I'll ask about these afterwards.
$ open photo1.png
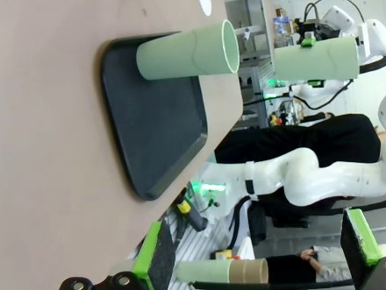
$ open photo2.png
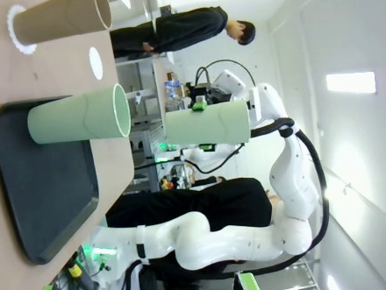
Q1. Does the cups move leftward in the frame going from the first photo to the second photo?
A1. yes

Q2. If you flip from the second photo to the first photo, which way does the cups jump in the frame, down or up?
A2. up

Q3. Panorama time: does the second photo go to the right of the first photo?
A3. yes

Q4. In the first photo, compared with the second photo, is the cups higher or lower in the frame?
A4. higher

